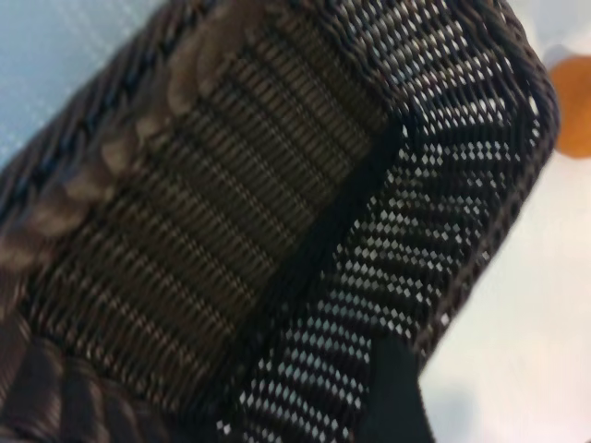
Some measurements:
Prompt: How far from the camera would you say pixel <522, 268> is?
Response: approx. 0.359 m

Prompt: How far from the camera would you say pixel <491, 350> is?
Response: approx. 0.360 m

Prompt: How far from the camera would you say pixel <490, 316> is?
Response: approx. 0.356 m

